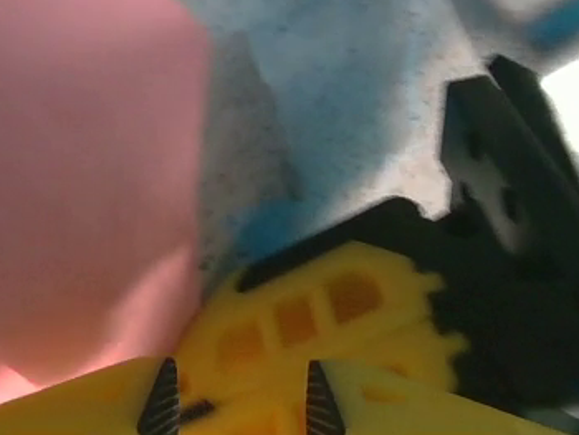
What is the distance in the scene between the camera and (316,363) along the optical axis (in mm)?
88

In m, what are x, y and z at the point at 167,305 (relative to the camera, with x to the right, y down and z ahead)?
(-0.023, 0.017, 0.124)

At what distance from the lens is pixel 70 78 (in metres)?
0.089

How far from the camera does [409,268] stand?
0.383 feet

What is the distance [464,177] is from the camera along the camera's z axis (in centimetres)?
13.8

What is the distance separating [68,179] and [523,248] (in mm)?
78

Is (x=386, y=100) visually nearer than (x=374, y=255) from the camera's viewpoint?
No

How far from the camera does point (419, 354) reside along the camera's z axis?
0.350ft

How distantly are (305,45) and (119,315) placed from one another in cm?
6.8

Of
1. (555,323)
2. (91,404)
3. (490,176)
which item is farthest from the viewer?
(490,176)

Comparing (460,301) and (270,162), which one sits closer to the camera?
(460,301)

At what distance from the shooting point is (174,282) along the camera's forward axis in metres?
0.124

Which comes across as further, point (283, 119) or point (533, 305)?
point (283, 119)

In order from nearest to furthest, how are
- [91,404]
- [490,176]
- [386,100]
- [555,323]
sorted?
[91,404] < [555,323] < [490,176] < [386,100]

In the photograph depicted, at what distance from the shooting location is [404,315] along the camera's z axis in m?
0.112

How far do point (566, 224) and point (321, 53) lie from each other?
2.50 inches

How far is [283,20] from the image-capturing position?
0.420 feet

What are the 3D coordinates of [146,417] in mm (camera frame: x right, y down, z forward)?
(-16, 22, 72)

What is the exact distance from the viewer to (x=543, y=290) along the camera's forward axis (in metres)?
0.106

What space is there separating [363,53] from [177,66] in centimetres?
6.7

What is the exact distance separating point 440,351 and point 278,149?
5.7cm

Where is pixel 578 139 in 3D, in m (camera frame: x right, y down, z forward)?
(0.030, -0.008, 0.068)

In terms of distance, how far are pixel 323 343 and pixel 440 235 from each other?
0.093 ft
